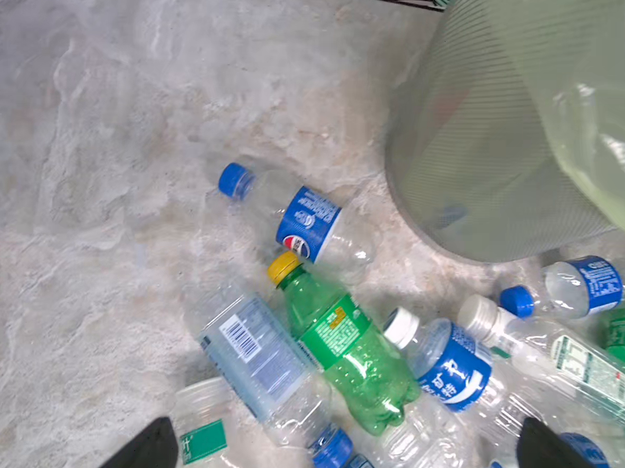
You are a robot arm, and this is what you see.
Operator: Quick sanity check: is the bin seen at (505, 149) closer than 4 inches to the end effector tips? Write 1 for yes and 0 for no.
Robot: 0
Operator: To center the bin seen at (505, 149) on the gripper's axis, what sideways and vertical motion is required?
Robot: right 4.6 inches, up 0.8 inches
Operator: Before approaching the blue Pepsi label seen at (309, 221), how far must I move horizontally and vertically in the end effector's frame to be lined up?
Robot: left 1.2 inches, down 1.8 inches
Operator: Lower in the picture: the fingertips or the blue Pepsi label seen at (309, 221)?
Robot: the fingertips
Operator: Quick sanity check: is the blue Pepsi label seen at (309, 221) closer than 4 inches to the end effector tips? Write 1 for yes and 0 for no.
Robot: 0
